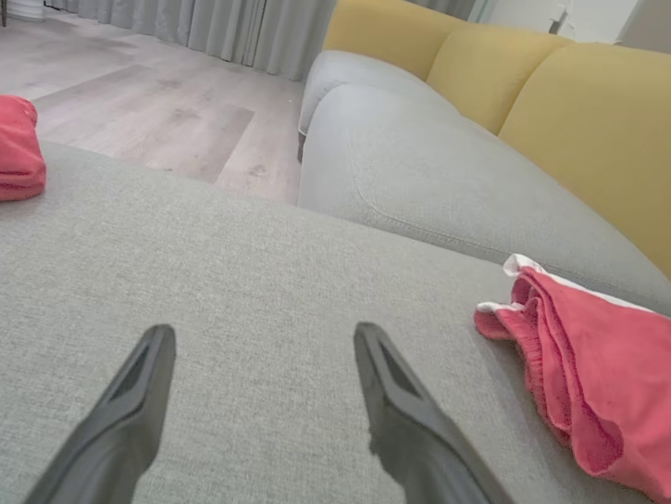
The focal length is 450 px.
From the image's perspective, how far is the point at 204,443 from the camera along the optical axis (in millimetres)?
179

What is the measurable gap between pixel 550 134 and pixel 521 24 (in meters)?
1.523

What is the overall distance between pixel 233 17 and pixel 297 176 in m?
2.265

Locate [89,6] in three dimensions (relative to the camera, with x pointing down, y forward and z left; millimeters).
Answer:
(-1809, 3230, 1795)

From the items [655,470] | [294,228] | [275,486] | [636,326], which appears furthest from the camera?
[294,228]

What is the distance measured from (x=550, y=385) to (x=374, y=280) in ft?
0.445

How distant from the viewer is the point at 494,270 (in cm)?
46.0

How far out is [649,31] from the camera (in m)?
1.647

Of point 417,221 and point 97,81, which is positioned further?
point 97,81

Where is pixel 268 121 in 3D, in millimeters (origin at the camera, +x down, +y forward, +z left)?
(-627, 2248, 327)

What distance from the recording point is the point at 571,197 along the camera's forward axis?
98.5 centimetres

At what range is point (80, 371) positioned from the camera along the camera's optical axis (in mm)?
186

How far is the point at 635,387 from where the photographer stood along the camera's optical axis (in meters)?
0.251

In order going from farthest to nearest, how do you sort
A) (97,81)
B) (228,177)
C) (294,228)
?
(97,81)
(228,177)
(294,228)

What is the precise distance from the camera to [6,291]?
212 millimetres

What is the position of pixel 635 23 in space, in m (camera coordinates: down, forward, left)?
(-0.761, 1.729, -0.997)

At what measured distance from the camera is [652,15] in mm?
1654

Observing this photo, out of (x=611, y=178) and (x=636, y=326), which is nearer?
(x=636, y=326)

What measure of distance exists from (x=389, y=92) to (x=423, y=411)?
1525mm

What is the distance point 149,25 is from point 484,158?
324.8cm

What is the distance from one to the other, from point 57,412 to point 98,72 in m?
2.339

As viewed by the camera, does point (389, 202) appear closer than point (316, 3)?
Yes

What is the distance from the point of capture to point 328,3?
11.124 ft
